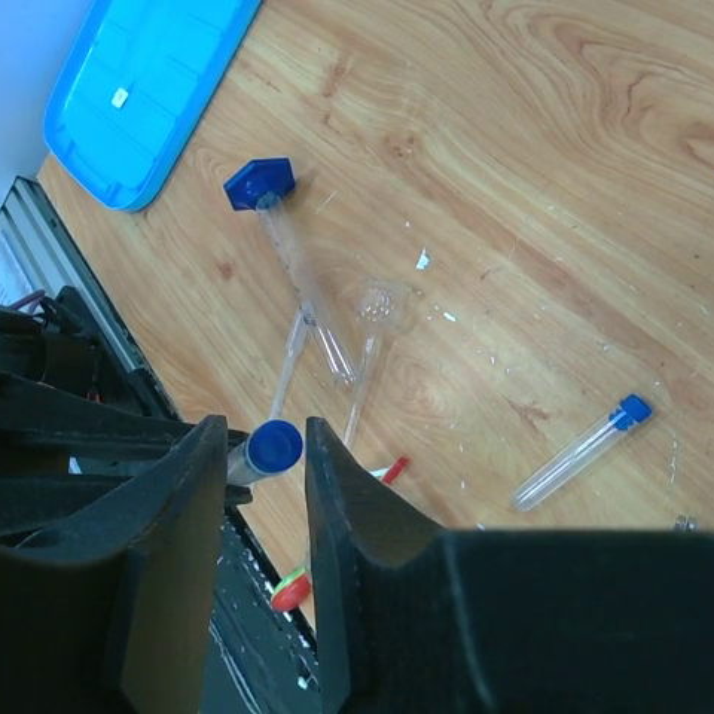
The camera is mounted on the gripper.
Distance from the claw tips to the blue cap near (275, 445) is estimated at 0.006 meters.
